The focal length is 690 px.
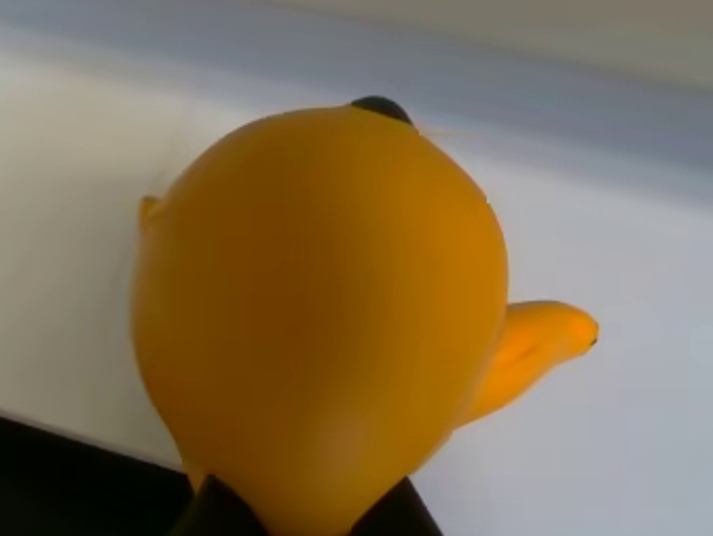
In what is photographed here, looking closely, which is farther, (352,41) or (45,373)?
(352,41)

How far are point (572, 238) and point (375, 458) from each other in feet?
0.640

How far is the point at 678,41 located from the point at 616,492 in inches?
6.72

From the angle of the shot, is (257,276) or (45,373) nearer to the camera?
(257,276)

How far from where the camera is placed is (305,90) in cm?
27.4

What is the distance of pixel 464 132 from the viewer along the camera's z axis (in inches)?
10.70

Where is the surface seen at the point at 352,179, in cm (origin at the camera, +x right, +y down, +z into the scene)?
(-0.1, -1.0, 8.0)

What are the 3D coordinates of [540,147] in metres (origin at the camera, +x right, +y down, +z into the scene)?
(0.069, -0.046, 0.271)

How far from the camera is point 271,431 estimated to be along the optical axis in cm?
7.2

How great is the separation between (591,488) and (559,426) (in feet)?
0.062

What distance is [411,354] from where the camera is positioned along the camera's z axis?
2.97 inches

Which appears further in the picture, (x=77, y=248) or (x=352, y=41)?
(x=352, y=41)

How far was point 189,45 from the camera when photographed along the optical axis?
281 millimetres

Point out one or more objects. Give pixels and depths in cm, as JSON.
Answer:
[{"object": "orange duck", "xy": [316, 323], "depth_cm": 7.3}]

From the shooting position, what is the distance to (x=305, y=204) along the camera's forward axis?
7.8cm

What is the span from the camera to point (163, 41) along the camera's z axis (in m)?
0.281

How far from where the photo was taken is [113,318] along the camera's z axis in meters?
0.219

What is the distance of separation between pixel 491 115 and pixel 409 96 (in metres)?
0.033
